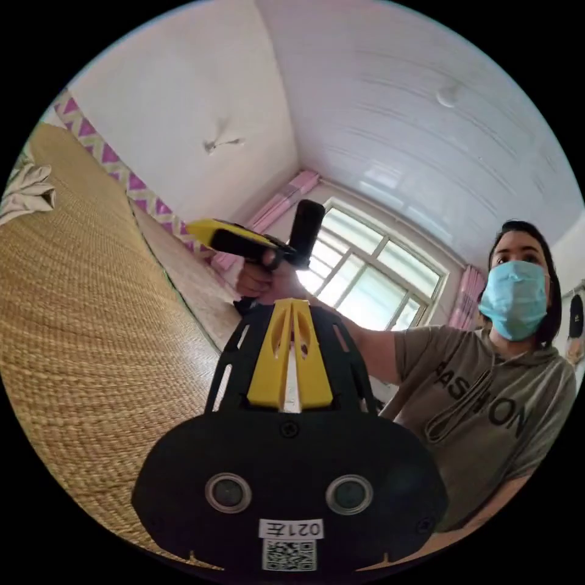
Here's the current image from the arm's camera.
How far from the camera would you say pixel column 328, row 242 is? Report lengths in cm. 283.7 cm
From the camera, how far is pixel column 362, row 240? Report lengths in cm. 277.9 cm
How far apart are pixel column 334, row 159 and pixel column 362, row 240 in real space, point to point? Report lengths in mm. 1503 mm
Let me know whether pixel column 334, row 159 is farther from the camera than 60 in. Yep
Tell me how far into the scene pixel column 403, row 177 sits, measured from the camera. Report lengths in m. 1.873 m
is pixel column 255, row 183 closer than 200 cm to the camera Nope
